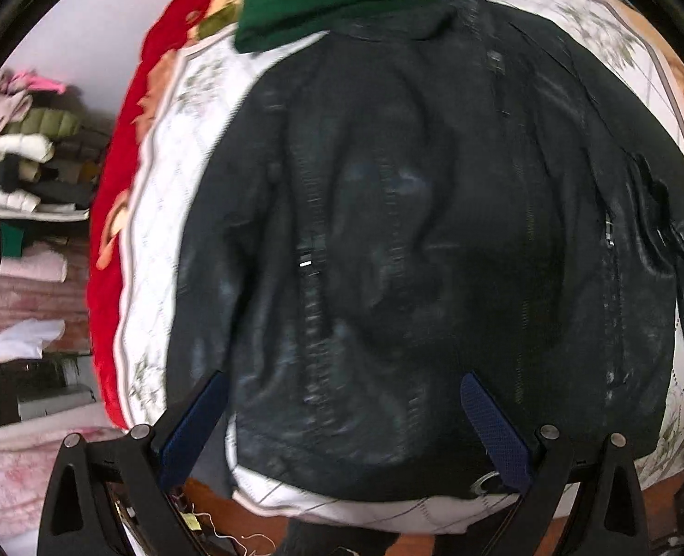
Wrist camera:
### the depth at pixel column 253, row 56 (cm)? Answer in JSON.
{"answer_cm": 30.1}

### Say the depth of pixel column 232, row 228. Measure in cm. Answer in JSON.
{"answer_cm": 24.2}

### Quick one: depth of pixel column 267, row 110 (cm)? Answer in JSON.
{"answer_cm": 24.6}

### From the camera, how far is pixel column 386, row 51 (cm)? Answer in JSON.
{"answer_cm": 20.4}

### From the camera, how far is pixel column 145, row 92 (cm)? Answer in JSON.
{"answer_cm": 43.6}

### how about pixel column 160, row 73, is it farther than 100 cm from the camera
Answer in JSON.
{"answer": false}

